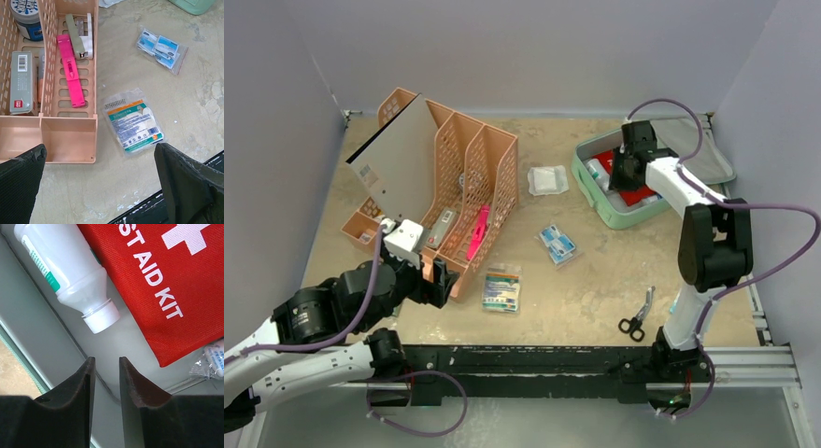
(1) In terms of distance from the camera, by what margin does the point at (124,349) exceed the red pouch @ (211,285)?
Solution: Roughly 2.0 inches
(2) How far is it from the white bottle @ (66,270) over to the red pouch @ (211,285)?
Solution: Roughly 4.3 inches
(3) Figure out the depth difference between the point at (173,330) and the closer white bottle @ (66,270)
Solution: Roughly 0.9 inches
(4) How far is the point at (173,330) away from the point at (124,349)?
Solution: Roughly 2.2 inches
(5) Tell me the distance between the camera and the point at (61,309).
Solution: Roughly 7.8 inches
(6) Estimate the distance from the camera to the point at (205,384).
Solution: Roughly 7.7 inches
